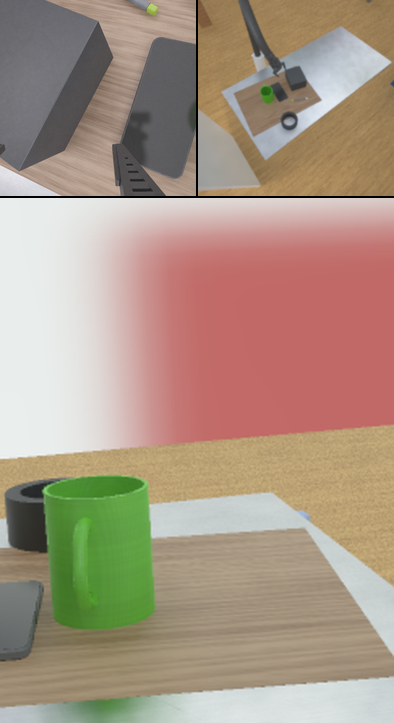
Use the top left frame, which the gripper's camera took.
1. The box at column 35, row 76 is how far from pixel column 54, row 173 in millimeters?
137
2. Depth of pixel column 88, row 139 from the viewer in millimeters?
204
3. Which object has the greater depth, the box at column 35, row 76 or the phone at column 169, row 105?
phone
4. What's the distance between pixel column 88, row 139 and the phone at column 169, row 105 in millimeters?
106
